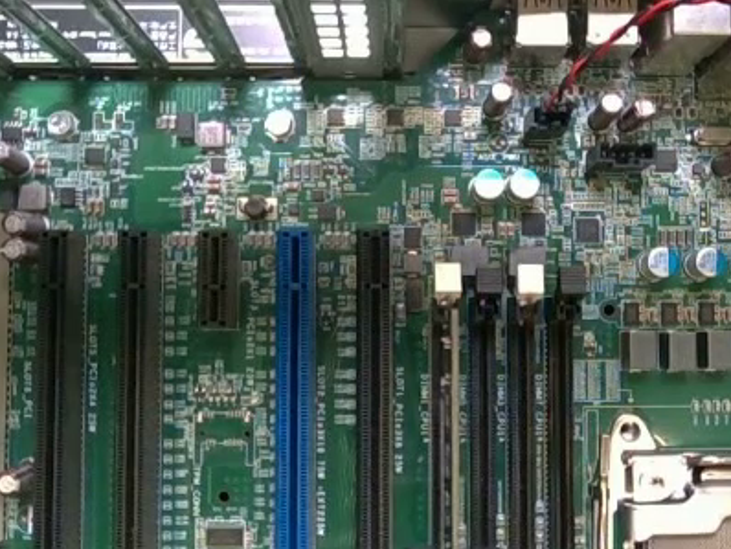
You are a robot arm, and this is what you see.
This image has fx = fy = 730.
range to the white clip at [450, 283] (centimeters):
17.5
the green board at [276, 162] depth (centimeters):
19.9
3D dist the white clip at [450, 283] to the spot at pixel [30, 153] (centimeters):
11.9
